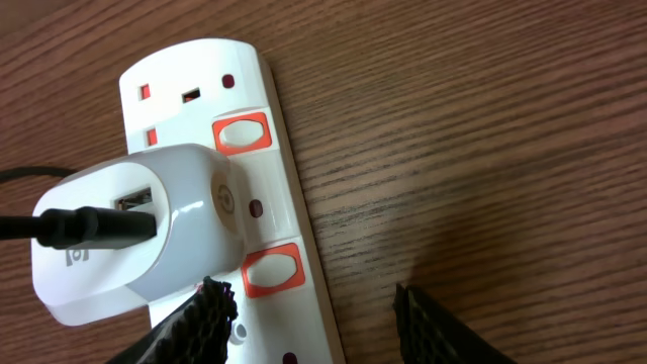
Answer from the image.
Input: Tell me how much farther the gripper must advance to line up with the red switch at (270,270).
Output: 0.022 metres
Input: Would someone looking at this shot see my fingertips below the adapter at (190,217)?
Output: yes
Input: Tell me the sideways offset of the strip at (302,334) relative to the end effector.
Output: 0.006 metres to the left
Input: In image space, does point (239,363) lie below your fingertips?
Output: yes
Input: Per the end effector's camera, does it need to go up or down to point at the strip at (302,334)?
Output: down
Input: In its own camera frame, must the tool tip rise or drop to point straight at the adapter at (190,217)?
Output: up
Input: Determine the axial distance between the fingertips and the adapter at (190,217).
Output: 0.008 metres
